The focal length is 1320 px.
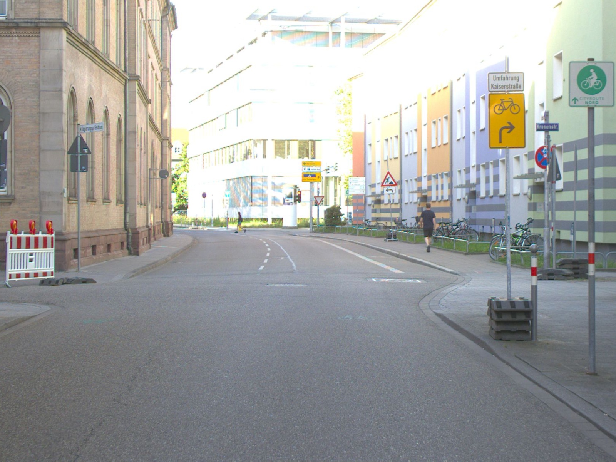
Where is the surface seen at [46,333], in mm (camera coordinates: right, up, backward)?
(-3535, -1380, -17903)

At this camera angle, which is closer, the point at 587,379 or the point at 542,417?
the point at 542,417

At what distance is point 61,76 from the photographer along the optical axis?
31750mm

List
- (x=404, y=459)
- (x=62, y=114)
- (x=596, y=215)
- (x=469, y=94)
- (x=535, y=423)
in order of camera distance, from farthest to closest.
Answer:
(x=469, y=94) → (x=596, y=215) → (x=62, y=114) → (x=535, y=423) → (x=404, y=459)

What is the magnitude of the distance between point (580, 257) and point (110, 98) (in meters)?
13.9

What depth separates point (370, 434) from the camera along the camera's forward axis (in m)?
9.77

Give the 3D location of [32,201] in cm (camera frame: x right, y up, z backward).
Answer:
(-663, 71, -3189)

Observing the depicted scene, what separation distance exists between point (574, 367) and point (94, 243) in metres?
20.2

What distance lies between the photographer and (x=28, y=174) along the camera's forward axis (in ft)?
104

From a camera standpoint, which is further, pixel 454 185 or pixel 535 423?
pixel 454 185

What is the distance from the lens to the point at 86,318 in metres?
20.0

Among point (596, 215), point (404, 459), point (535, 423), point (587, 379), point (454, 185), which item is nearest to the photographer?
point (404, 459)

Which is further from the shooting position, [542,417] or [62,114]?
[62,114]

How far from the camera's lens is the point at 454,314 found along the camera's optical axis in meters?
20.0

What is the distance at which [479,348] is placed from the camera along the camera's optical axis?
15.5 meters

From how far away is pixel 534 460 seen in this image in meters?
8.77

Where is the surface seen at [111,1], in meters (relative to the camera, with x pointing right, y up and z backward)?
(-5.70, 6.62, -38.34)

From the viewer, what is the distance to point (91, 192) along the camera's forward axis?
34489 mm

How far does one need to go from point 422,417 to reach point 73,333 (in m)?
8.44

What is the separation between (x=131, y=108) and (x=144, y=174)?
8.97ft

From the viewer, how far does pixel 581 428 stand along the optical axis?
10082mm

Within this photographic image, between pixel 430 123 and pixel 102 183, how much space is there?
38.1 meters

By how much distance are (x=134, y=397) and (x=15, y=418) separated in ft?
4.06
